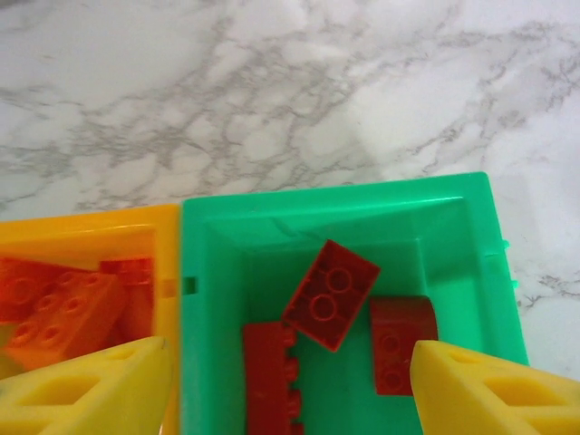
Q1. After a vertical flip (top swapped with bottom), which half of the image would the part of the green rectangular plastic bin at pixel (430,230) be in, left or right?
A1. Right

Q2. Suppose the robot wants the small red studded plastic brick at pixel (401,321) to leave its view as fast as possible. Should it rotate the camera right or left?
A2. Left

